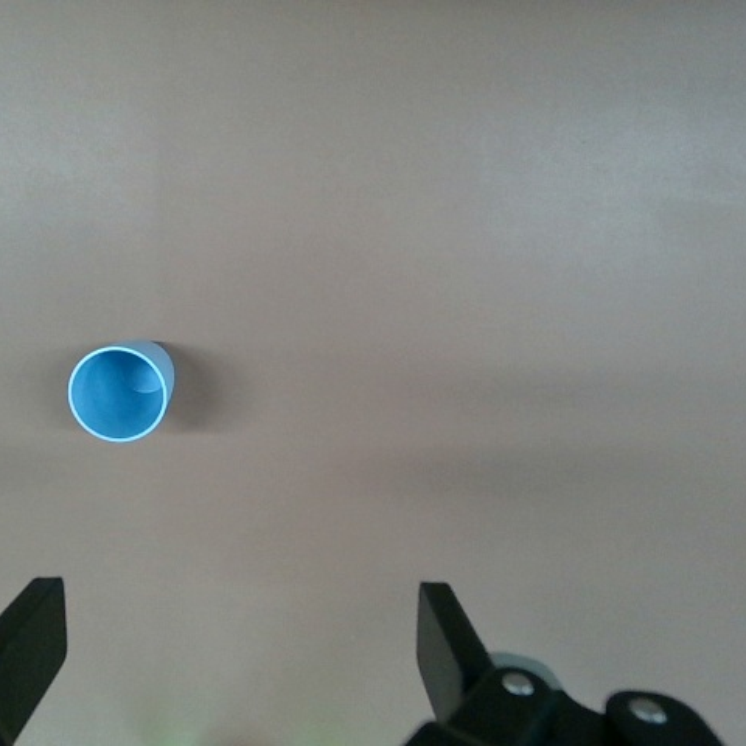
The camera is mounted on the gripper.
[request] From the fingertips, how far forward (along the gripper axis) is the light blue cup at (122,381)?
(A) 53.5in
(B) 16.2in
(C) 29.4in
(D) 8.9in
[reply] B
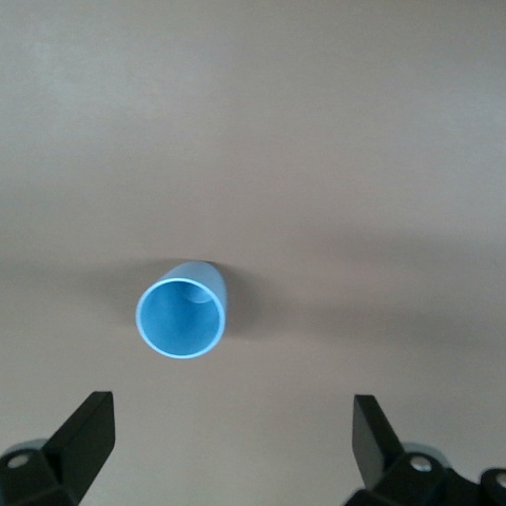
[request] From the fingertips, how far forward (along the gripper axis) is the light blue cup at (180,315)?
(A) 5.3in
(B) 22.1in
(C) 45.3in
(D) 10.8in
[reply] D
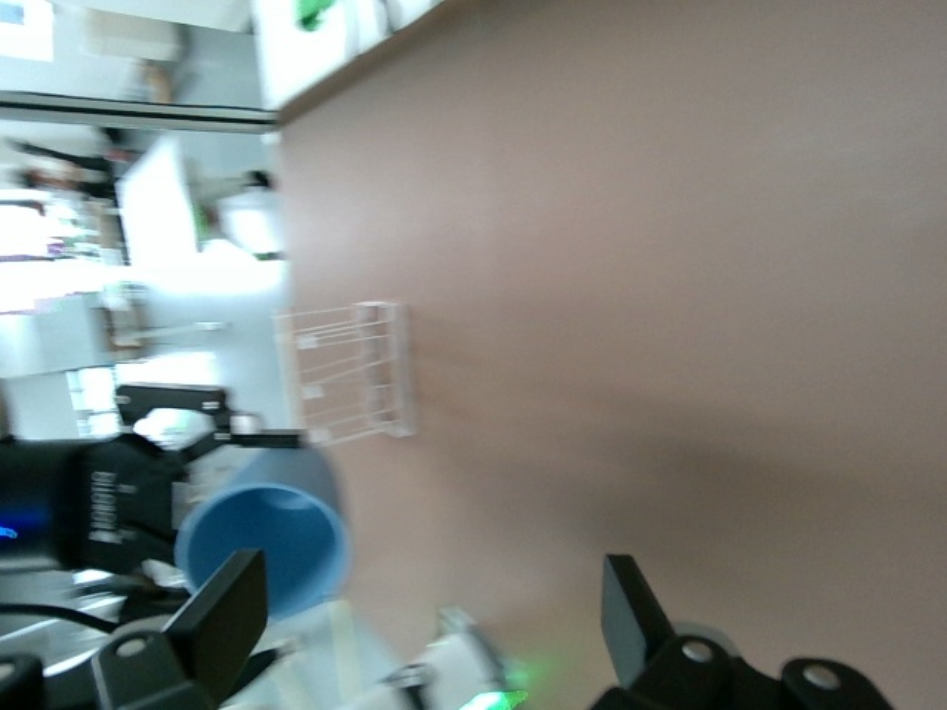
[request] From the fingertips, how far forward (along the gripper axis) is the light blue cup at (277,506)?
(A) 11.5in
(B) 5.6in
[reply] B
